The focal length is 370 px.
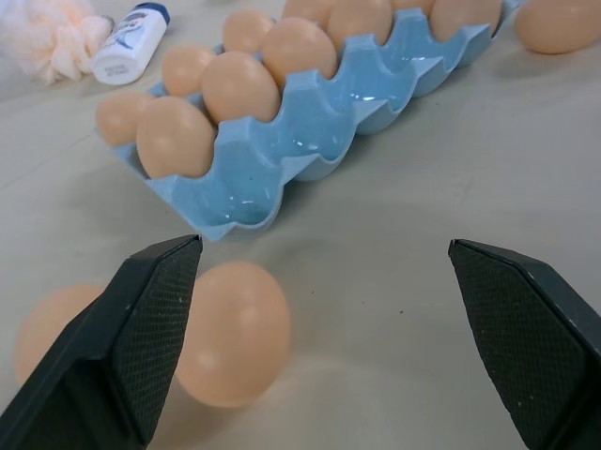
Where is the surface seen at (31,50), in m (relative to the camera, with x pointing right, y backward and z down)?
(-0.245, -0.333, -0.161)

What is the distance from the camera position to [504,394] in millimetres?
76

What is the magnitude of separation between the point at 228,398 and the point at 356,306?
0.191ft

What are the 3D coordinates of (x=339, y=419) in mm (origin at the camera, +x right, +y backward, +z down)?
(13, -119, 63)

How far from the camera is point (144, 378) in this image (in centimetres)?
6.6

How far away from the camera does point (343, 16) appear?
23.6 cm

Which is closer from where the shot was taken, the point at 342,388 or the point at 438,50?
the point at 342,388

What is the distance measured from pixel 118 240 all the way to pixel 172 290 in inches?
5.61

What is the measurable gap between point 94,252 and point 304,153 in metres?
0.13

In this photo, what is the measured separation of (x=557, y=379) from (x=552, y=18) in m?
0.24

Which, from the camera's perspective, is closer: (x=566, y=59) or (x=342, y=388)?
(x=342, y=388)

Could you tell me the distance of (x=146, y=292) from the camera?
68 mm

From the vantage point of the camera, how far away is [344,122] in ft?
0.65

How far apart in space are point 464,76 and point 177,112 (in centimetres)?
17.7

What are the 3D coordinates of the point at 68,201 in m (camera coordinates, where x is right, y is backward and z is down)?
(-0.148, -0.234, -0.016)

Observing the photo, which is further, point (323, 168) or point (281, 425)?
point (323, 168)

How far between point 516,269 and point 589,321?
0.01 m

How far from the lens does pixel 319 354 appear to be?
0.14 meters

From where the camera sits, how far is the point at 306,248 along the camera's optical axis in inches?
6.85

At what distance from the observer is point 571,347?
0.198ft

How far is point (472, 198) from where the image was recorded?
0.561 ft
